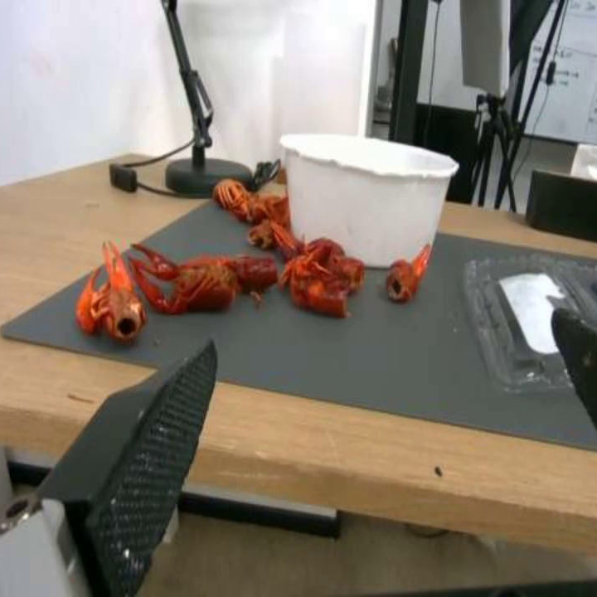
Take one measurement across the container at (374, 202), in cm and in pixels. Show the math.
Actual span ~ 18.0 cm
Edge pixels: (288, 184), (440, 216)
Apparent span = sqrt((440 - 288)**2 + (216 - 184)**2) = 155 px
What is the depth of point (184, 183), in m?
0.66
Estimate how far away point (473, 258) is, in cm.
54.8
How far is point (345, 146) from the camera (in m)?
0.61
